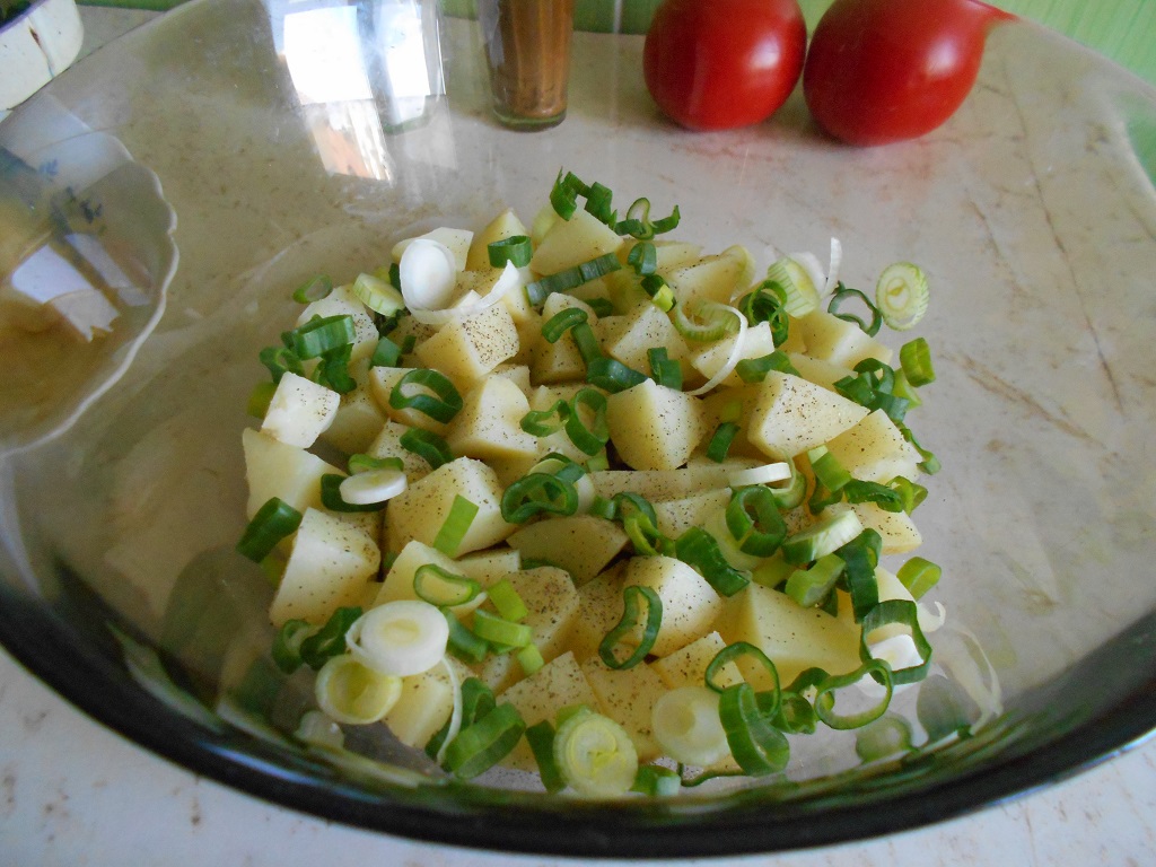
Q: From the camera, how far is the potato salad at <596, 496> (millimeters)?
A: It's roughly 252 mm from the lens.
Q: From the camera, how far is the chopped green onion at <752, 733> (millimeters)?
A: It's roughly 204 mm from the lens.
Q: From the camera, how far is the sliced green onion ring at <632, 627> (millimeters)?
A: It's roughly 221 mm from the lens.
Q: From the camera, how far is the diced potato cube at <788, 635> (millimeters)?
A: It's roughly 227 mm from the lens.
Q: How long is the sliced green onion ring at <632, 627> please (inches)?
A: Roughly 0.7 in at its longest.
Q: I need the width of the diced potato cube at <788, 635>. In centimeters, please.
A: I'd put it at 1.8 cm.
